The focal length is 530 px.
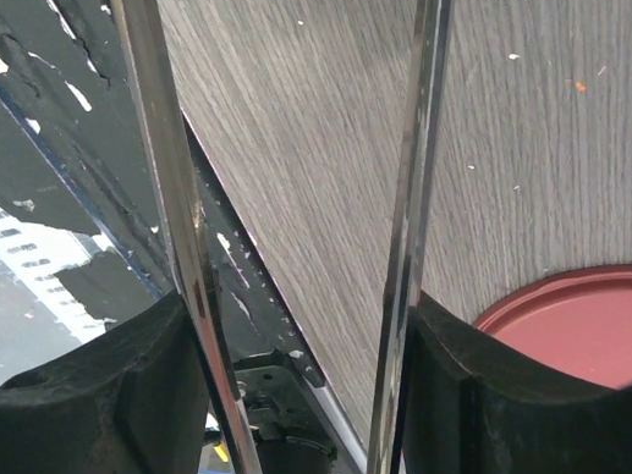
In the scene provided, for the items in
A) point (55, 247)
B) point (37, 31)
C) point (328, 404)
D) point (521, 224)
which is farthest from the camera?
point (328, 404)

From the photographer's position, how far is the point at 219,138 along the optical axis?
0.724 feet

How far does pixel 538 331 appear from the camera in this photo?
0.912ft

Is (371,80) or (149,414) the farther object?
(371,80)

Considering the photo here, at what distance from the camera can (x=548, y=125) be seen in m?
0.208

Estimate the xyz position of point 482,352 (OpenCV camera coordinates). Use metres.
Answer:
(0.028, 0.019, 0.089)

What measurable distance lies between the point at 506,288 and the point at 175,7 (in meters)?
0.204

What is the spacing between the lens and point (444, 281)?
27.2cm

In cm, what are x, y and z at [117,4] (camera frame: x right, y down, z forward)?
(-7.3, -8.6, 19.0)

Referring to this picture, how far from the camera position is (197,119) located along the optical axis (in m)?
0.215

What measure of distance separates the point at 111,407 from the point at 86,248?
21.7 cm

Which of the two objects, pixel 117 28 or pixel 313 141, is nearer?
pixel 117 28

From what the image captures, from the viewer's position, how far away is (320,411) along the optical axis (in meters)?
0.362

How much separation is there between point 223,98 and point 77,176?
3.20 inches

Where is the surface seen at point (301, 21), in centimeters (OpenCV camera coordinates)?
(-0.5, -7.7, 18.6)

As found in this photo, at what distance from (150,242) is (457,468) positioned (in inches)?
8.48

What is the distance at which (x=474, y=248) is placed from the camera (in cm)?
25.5

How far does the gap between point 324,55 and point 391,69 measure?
26 millimetres

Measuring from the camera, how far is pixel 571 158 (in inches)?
8.57

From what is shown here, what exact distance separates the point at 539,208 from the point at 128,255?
0.652 ft

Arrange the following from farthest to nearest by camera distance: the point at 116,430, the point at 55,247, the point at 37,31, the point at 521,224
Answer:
the point at 55,247
the point at 521,224
the point at 37,31
the point at 116,430

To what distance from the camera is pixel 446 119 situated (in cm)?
20.9

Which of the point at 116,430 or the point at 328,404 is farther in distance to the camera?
the point at 328,404
